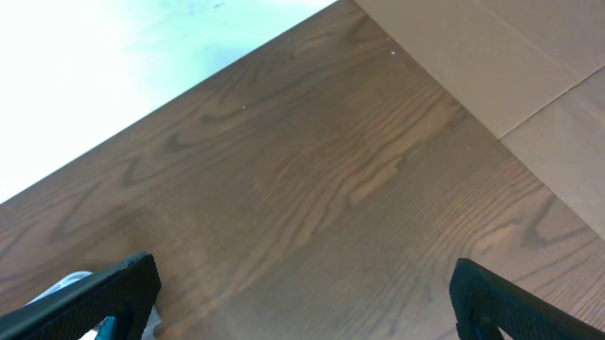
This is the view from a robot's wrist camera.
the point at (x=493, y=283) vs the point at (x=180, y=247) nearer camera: The point at (x=493, y=283).
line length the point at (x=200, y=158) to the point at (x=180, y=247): 15.3cm.
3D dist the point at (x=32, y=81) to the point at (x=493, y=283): 67.7cm.
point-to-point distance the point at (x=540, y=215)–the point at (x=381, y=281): 28.0cm.
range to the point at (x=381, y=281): 46.2cm.
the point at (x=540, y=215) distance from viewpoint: 48.6cm.
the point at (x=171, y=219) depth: 50.0cm.
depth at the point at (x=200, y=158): 53.3cm.
